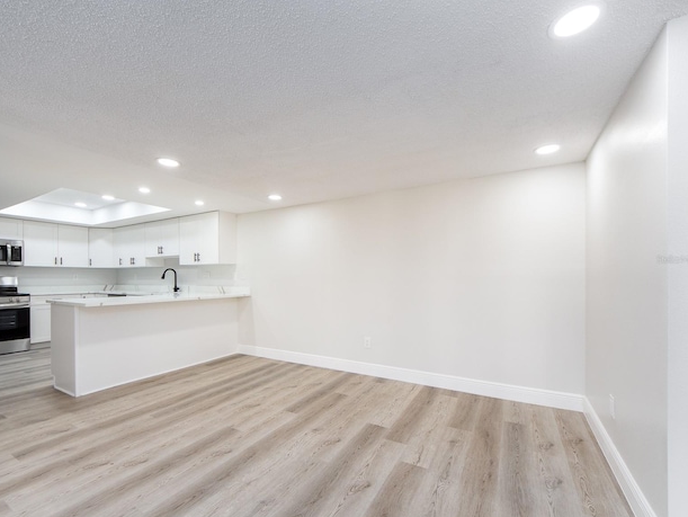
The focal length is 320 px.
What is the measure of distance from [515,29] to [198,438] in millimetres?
3011

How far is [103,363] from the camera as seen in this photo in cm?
331

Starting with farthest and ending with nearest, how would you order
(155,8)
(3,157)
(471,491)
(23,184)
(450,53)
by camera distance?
1. (23,184)
2. (3,157)
3. (471,491)
4. (450,53)
5. (155,8)

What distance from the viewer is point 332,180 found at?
3.30 meters

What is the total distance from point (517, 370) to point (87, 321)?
4.28 metres

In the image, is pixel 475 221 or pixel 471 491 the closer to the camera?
pixel 471 491

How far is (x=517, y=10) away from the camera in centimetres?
120

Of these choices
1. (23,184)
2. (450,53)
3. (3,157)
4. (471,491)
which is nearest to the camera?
(450,53)

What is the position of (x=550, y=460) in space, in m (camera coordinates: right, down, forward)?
(1.33, 1.30, 2.08)

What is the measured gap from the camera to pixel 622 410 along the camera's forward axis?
180 cm

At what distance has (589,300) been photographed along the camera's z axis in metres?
2.66

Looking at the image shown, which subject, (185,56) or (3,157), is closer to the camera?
(185,56)

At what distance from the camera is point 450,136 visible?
7.53 feet

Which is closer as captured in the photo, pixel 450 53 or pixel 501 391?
pixel 450 53

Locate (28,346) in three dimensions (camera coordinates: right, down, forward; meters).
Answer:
(-5.09, 1.42, 5.05)

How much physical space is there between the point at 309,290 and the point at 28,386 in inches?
126

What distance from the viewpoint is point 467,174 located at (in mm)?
3128

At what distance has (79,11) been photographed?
46.0 inches

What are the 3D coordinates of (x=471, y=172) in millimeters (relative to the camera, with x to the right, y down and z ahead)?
(1225, -826, 3095)

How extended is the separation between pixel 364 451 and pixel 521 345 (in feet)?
5.96

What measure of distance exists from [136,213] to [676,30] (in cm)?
598

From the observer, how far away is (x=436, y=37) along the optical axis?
133 centimetres

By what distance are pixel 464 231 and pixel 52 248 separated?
6915mm
